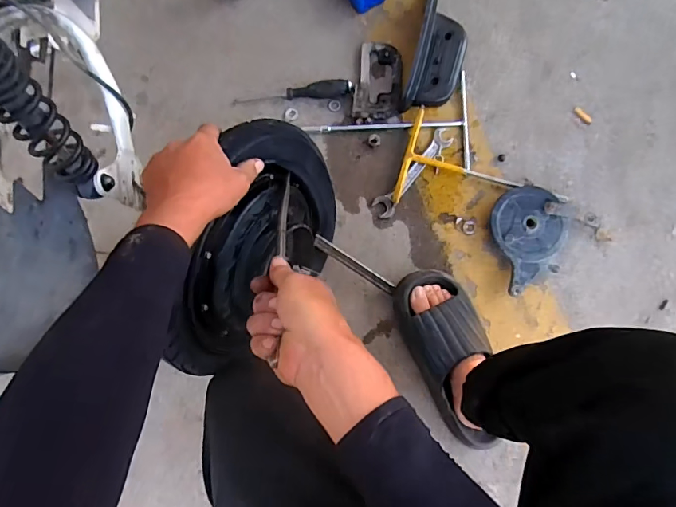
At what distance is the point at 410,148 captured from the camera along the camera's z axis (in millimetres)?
753

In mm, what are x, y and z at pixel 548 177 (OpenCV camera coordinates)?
(357, -129, 756)

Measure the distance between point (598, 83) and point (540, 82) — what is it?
9.4 cm

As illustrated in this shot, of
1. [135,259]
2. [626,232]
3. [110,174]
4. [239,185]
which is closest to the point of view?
[135,259]

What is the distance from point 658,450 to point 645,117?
65.8cm

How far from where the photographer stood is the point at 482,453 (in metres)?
0.711

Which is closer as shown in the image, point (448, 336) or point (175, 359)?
point (175, 359)

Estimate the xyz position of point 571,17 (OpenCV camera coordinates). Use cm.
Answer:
(41.1, -41.7, 78.4)

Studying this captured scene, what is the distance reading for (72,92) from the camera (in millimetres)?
796

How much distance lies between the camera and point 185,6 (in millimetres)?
833

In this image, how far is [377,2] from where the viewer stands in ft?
2.620

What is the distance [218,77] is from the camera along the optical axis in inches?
32.47

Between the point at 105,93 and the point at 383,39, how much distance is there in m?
0.490

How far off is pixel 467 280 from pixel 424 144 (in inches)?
9.61

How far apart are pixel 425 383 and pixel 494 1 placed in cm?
67.2

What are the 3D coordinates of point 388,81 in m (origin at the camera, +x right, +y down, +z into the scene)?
(0.090, -0.306, 0.791)

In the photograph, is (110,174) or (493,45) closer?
(110,174)

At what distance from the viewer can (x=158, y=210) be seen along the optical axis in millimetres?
372

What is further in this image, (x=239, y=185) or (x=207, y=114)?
(x=207, y=114)

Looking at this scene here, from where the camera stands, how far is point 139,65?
0.817 meters

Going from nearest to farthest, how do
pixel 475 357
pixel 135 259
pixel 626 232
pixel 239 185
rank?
pixel 135 259 → pixel 239 185 → pixel 475 357 → pixel 626 232

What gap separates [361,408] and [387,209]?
49.1cm

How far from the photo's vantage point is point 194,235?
378 millimetres
